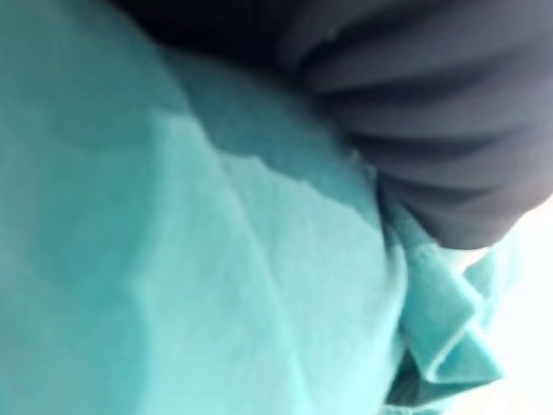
(1) Report the depth value at the surface at <343, 256>. [metres] No need to be exact.
Solution: 0.06
(2) Would you say the surface at <365, 170> or the surface at <224, 382> is farther from the camera?
Solution: surface at <365, 170>
(3) please estimate depth for the surface at <241, 344>
[metres] No need to be exact.
Solution: 0.05
(4) How far do you reckon the surface at <197, 67> is from the surface at <241, 344>? [metres] No need to be exact.
Solution: 0.05
